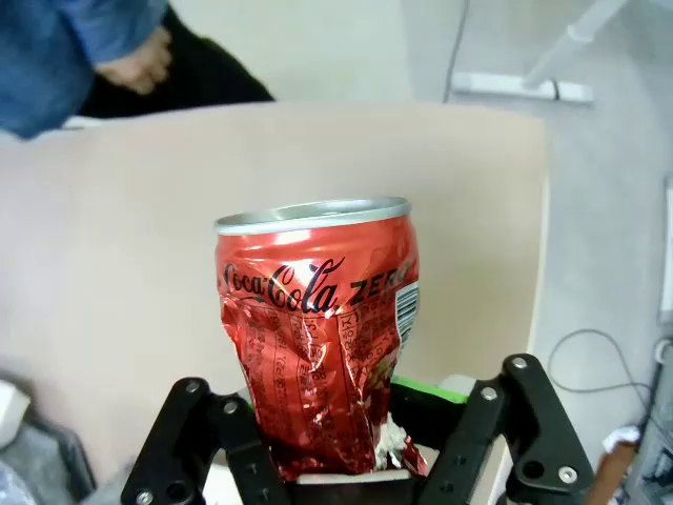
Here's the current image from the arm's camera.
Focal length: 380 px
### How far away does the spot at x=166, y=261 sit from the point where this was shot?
29.0 centimeters, roughly.

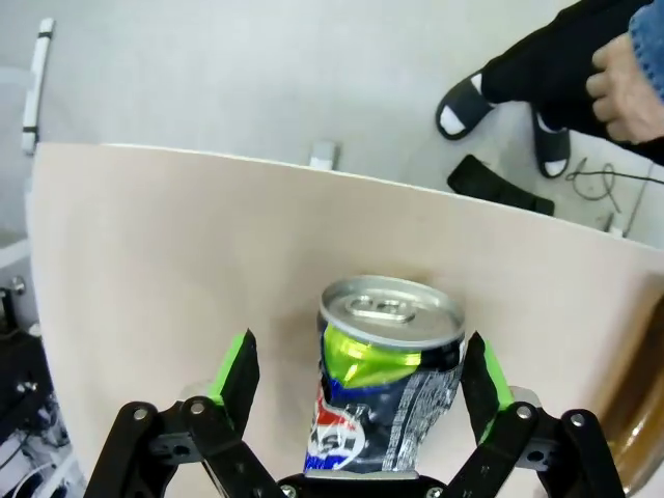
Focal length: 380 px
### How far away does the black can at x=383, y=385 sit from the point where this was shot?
11.0 centimeters, roughly.

